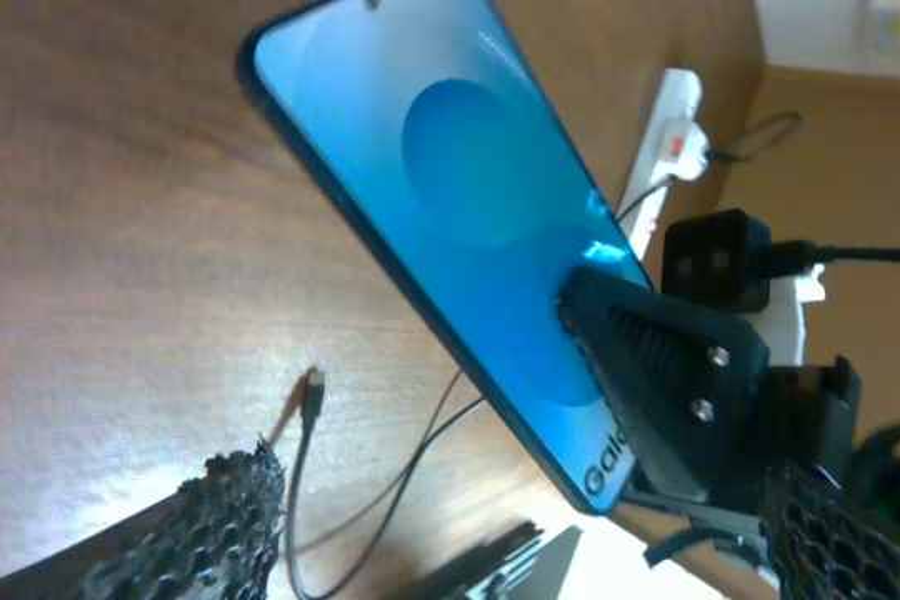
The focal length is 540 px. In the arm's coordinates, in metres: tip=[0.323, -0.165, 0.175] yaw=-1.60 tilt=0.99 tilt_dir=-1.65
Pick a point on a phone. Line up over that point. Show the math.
Phone: at (395, 92)
Spot straight below the gripper: (76, 246)
Error right in the image ≈ 0.038 m
Error up in the image ≈ 0.056 m
Image right, in the arm's axes = (cos(yaw), sin(yaw)) = (cos(-1.60), sin(-1.60)) = (-0.029, -1.000)
Image up, in the arm's axes = (-sin(yaw), cos(yaw)) = (1.000, -0.029)
Move = error right × image right + error up × image up = 0.038 × (-0.029, -1.000) + 0.056 × (1.000, -0.029) = (0.055, -0.040) m
Goal = tip + move = (0.323, -0.165) + (0.055, -0.040) = (0.378, -0.205) m
Length of the move = √(0.055² + (-0.040)²) = 0.068 m
Lined up already (within 0.02 m)? 0.068 ≥ 0.02, so no
